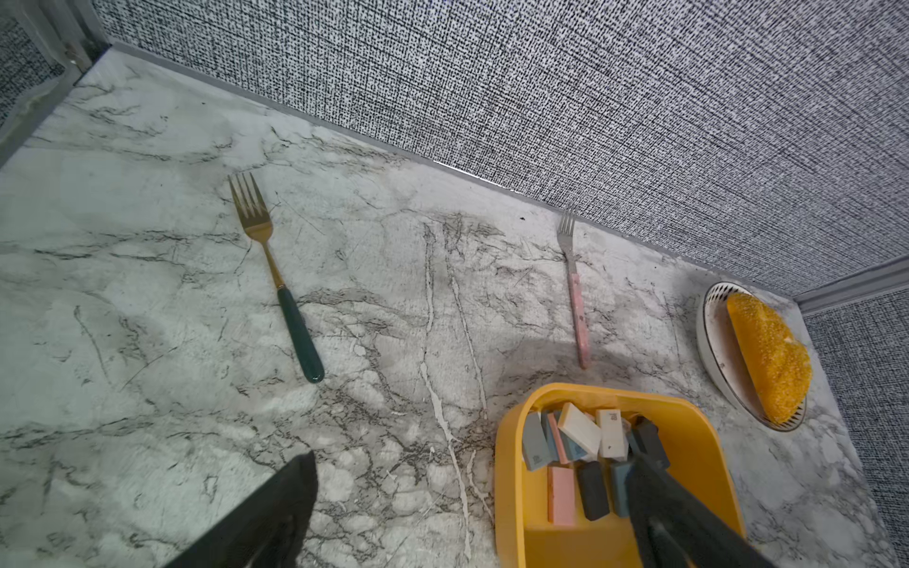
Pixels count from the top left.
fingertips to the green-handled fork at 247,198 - 202 millimetres to the left, then 25 millimetres up, then 238 millimetres forward.
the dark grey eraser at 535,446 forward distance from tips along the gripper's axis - 137 millimetres.
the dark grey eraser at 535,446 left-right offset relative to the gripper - 65 millimetres to the right.
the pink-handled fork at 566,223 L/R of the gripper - Right.
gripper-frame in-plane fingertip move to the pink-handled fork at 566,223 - 144 millimetres to the right, then 37 millimetres down.
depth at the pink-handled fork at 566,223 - 447 millimetres.
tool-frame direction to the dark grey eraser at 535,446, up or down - Down.
